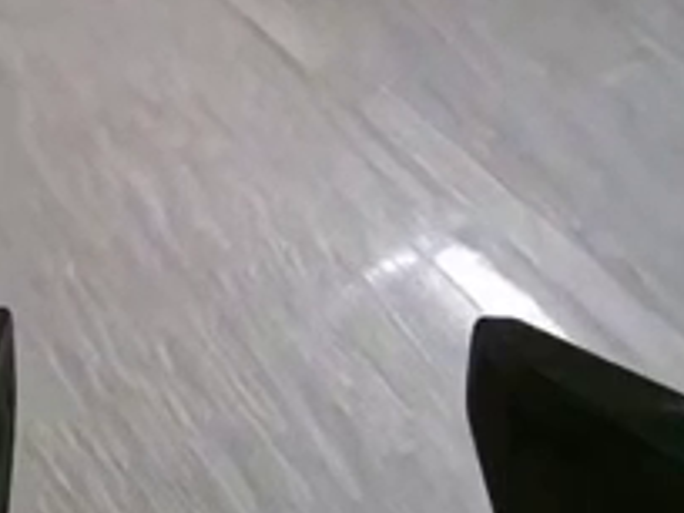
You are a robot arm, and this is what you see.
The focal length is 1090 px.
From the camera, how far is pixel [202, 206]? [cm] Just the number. 34.4
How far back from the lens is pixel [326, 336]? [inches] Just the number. 12.9
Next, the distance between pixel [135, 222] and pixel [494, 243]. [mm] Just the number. 110
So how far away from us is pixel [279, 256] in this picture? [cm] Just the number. 33.6
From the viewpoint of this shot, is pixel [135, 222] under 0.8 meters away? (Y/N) Y
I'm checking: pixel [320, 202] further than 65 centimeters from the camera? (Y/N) N
